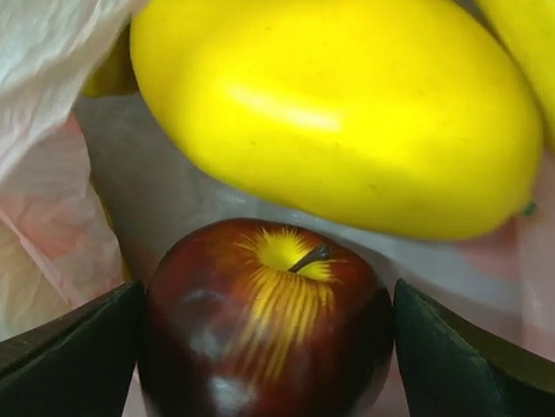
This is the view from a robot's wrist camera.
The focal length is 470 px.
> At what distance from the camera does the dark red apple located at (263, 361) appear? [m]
about 0.109 metres
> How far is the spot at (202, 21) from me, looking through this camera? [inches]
about 4.8 inches
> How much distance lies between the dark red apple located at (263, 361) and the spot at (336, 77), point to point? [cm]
about 6.8 centimetres
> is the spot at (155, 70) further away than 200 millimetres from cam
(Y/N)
N
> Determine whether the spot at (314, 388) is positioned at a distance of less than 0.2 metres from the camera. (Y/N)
Y
